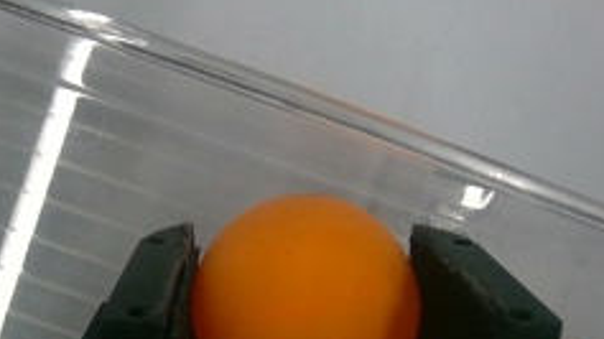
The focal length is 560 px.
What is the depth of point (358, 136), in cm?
14.8
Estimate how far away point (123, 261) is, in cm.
15.0
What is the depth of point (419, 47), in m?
0.146
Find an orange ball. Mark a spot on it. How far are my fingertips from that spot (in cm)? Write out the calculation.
Where the fingertips would meet: at (302, 270), depth ≈ 11.4 cm
Orange ball: at (304, 299), depth ≈ 7.5 cm
Forward = object depth - fingertip depth = 7.5 - 11.4 = -3.9 cm
Right of the fingertips ≈ -0.3 cm
Down from the fingertips ≈ 0.1 cm
Total distance = sqrt(forward^2 + right^2 + down^2) = sqrt((-3.9)^2 + (-0.3)^2 + 0.1^2) = 3.9 cm
